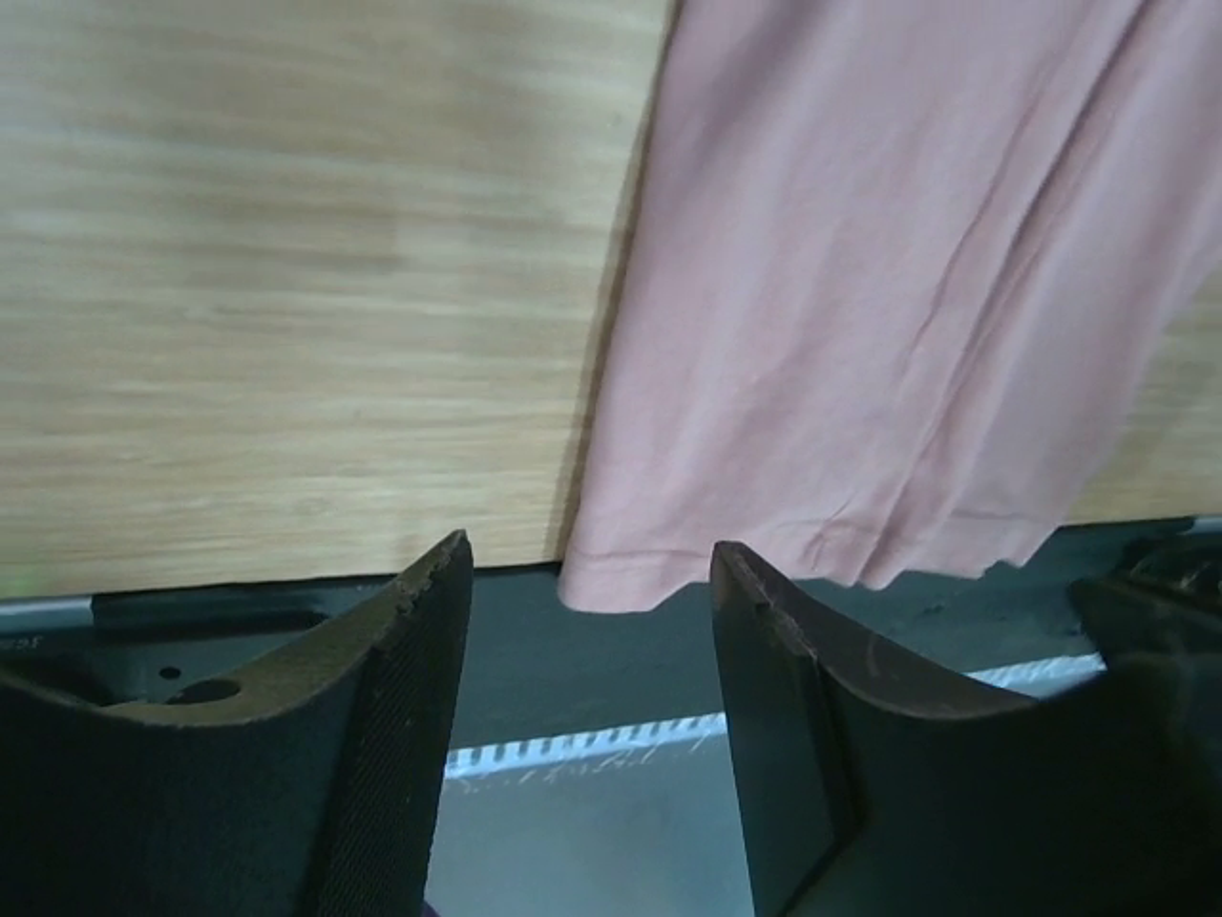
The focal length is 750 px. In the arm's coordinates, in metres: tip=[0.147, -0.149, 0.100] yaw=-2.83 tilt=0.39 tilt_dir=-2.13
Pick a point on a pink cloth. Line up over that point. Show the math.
Pink cloth: at (930, 218)
Going straight down, the gripper lands at: (502, 343)
Error right in the picture ≈ 0.138 m
Error up in the picture ≈ 0.027 m
Picture right, in the arm's axes = (cos(yaw), sin(yaw)) = (cos(-2.83), sin(-2.83)) = (-0.952, -0.307)
Picture up, in the arm's axes = (-sin(yaw), cos(yaw)) = (0.307, -0.952)
Move = error right × picture right + error up × picture up = 0.138 × (-0.952, -0.307) + 0.027 × (0.307, -0.952) = (-0.123, -0.068) m
New position = tip + move = (0.147, -0.149) + (-0.123, -0.068) = (0.024, -0.217) m
Length of the move = √((-0.123)² + (-0.068)²) = 0.141 m
Already lined up (within 0.02 m)? 0.141 ≥ 0.02, so no
